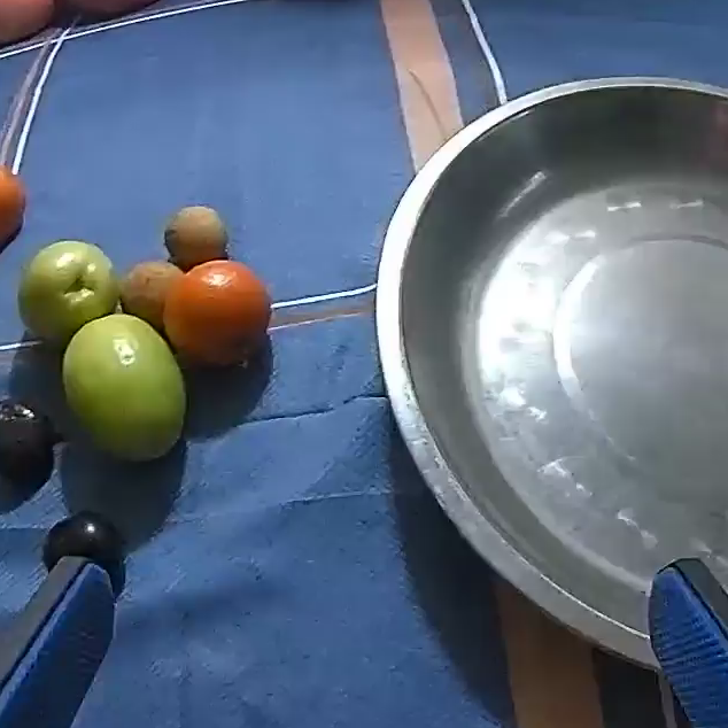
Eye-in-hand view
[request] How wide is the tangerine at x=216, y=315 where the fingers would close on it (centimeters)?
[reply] approx. 3.6 centimeters
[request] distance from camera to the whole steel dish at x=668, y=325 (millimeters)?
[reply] approx. 246 millimeters
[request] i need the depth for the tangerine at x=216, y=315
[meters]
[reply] approx. 0.227 meters
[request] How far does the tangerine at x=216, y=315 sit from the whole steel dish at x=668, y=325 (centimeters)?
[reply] approx. 16.2 centimeters
